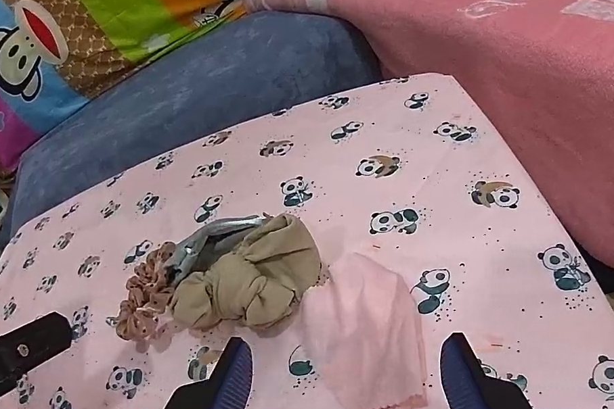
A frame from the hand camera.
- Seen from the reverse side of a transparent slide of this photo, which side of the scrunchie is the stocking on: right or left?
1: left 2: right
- 1: left
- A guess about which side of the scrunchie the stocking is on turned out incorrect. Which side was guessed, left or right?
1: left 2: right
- 1: left
